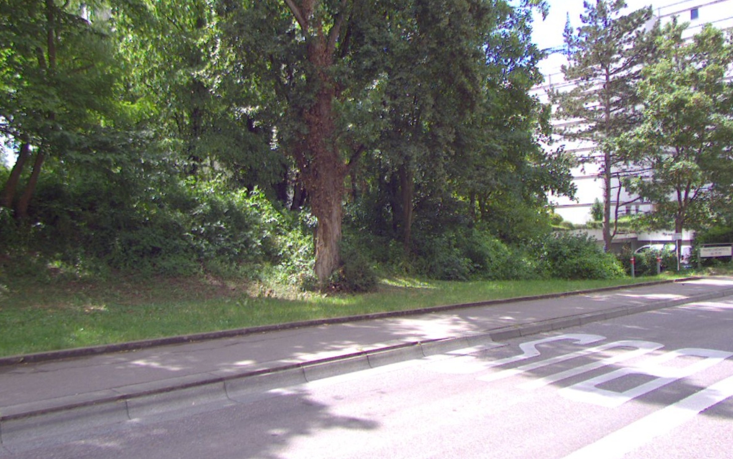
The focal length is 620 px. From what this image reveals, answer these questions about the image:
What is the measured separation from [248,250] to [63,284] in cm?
465

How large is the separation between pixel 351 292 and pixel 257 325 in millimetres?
4967

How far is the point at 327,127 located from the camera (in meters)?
13.3

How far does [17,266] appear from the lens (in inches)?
431

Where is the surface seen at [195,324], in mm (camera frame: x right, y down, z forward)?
(-2368, 1255, 8262)

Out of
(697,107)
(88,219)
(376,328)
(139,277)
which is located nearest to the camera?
(376,328)

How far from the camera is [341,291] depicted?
1312cm

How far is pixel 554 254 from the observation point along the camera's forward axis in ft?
73.1

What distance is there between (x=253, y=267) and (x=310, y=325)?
18.0 feet

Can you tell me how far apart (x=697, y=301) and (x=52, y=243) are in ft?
46.7

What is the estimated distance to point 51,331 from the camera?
7336mm

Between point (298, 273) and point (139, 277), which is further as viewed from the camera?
point (298, 273)

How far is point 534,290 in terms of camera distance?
46.1 feet

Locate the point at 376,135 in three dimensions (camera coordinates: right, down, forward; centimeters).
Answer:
(19, -214, 1477)

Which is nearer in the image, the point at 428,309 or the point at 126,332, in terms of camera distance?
the point at 126,332

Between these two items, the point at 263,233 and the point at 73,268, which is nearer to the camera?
the point at 73,268

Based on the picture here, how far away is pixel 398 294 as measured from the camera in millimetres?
12642

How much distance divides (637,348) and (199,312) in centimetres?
615

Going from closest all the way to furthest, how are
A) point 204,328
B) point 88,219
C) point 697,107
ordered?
1. point 204,328
2. point 88,219
3. point 697,107

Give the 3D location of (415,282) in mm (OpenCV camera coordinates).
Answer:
(1299, 1397, 17317)

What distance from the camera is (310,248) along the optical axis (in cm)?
1527

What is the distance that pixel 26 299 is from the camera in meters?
9.90

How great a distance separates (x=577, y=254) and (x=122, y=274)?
15677 millimetres
